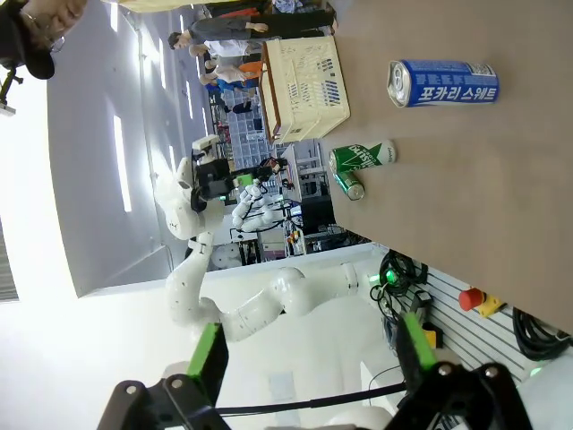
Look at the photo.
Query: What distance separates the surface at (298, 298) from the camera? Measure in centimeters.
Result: about 101.7 centimeters
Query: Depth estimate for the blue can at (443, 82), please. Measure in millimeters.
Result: about 286 millimeters
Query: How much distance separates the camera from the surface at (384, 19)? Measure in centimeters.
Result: about 58.2 centimeters
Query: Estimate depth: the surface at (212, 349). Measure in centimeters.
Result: about 11.2 centimeters
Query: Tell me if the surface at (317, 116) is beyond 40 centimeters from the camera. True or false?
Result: true
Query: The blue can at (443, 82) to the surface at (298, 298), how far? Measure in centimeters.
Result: about 83.1 centimeters
